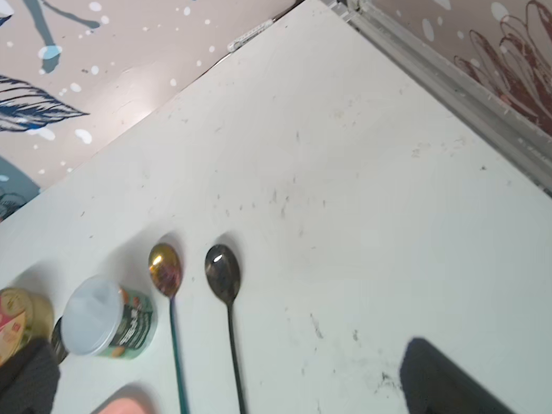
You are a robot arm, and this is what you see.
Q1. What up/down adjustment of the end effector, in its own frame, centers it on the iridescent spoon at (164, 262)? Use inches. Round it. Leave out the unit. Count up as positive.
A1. -7

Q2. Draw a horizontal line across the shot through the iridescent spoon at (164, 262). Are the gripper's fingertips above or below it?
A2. below

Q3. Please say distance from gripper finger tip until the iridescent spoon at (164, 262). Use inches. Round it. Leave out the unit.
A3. 12

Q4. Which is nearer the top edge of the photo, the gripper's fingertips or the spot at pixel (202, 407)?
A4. the gripper's fingertips

